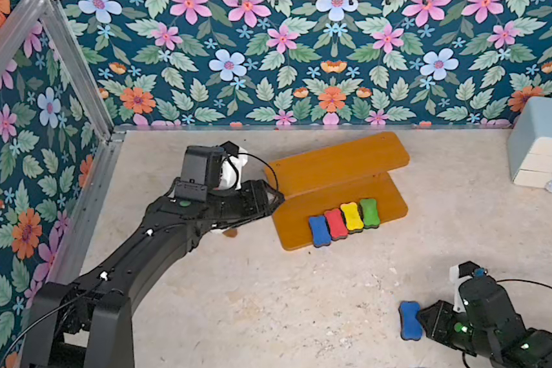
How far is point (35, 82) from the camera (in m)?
0.977
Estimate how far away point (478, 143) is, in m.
1.223
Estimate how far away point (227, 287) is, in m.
0.959
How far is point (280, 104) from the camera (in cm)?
122.2
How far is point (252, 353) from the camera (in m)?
0.872
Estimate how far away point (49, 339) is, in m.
0.458
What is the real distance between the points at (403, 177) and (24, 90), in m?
0.838
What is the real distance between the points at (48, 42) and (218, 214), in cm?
60.5
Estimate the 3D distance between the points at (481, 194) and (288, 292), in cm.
50.8
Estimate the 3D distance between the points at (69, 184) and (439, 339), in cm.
88.5
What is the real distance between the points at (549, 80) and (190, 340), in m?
1.011
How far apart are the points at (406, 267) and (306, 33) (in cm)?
55.6
